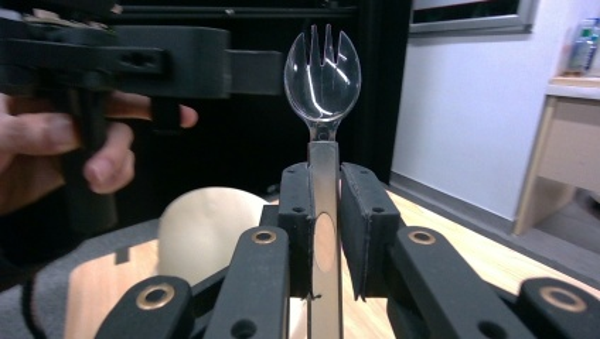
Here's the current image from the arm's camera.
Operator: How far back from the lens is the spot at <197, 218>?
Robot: 197 mm.
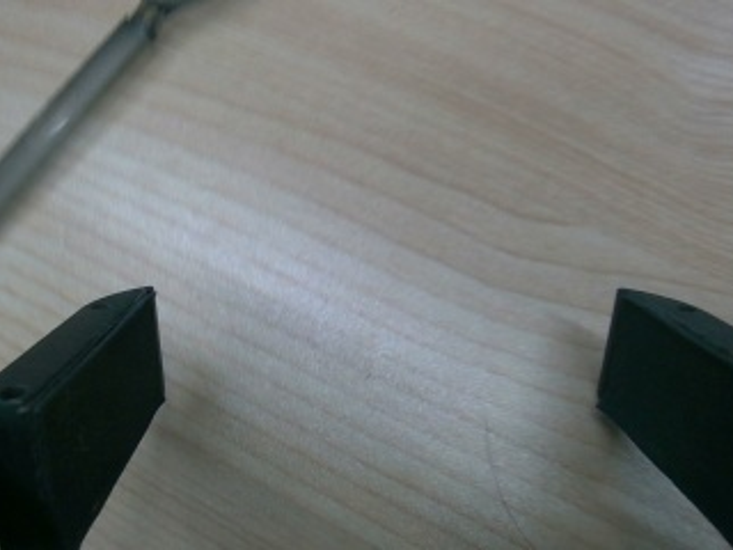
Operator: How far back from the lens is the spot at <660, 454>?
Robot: 78 mm.
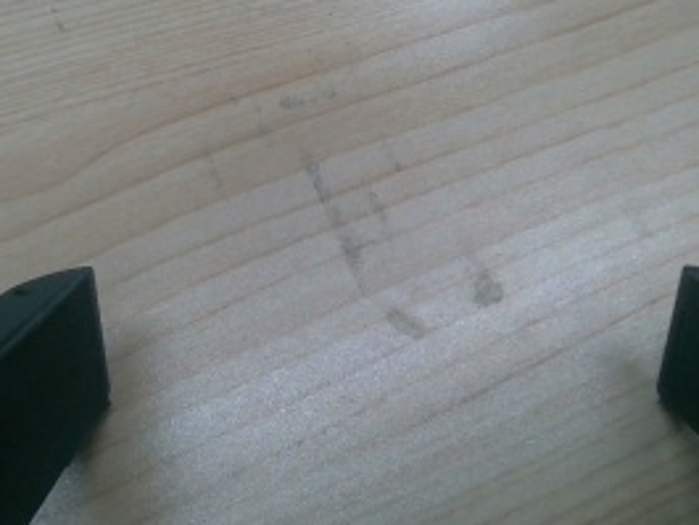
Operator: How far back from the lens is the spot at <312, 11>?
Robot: 143 mm.
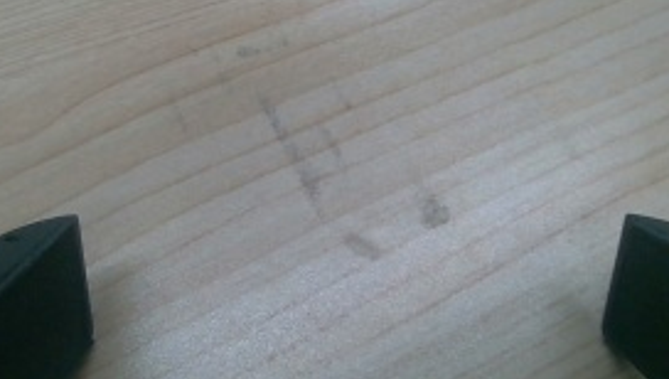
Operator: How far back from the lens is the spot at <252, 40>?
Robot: 135 mm.
